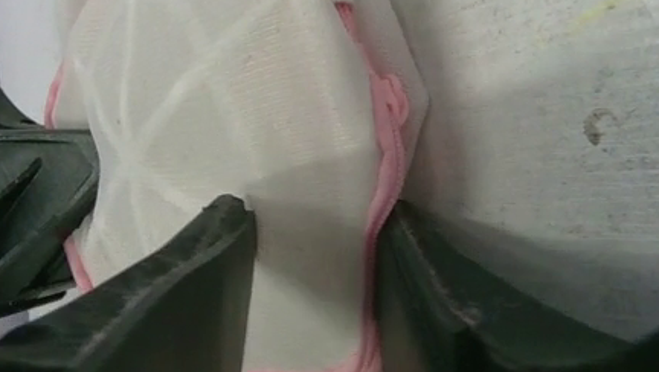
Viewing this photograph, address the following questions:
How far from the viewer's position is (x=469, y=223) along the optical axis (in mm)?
134

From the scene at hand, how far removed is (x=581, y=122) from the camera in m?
0.108

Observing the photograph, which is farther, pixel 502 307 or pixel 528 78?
pixel 528 78

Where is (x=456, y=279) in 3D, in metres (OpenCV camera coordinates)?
(0.018, 0.013, 0.095)

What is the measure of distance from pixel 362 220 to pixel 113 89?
0.091 m

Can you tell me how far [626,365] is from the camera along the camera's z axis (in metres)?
0.041

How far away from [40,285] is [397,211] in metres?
0.177

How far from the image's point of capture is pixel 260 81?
0.142 meters

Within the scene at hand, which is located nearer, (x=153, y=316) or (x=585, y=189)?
(x=153, y=316)

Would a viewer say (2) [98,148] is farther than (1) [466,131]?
Yes

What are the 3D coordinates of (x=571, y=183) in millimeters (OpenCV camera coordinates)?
(41, 0, 112)

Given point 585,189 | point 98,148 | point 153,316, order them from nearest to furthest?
point 153,316 → point 585,189 → point 98,148

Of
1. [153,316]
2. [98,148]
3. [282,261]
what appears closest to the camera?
[153,316]

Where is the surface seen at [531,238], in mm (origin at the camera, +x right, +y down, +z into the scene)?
(37, 9, 121)

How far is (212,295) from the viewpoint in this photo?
0.347 ft

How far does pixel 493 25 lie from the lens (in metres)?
0.121

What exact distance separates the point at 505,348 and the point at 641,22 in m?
0.059

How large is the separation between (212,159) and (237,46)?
2.8 cm

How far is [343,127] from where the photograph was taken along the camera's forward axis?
131 mm

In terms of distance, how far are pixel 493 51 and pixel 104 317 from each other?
0.268ft

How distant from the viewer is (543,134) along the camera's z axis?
11.5 cm

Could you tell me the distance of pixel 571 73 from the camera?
108 mm

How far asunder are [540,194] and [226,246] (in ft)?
0.183
